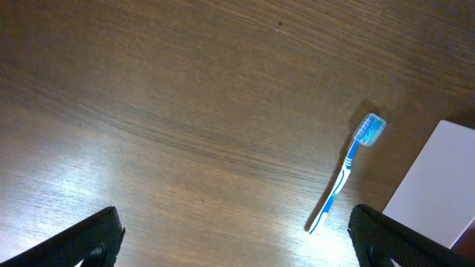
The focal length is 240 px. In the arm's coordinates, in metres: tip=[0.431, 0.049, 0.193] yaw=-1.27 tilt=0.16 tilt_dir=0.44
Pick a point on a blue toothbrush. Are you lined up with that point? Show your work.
Blue toothbrush: pixel (372, 126)
Spot straight below the gripper: (241, 112)
Gap right in the image ≈ 0.152 m
Gap up in the image ≈ -0.012 m
Image right, in the arm's axes = (cos(yaw), sin(yaw)) = (cos(-1.27), sin(-1.27)) = (0.296, -0.955)
Image up, in the arm's axes = (-sin(yaw), cos(yaw)) = (0.955, 0.296)
Move = gap right × image right + gap up × image up = 0.152 × (0.296, -0.955) + (-0.012) × (0.955, 0.296) = (0.034, -0.149) m
Target = tip + move = (0.431, 0.049) + (0.034, -0.149) = (0.465, -0.100) m
Length of the move = √(0.034² + (-0.149)²) = 0.153 m
Lined up (within 0.02 m)? 0.153 ≥ 0.02, so no
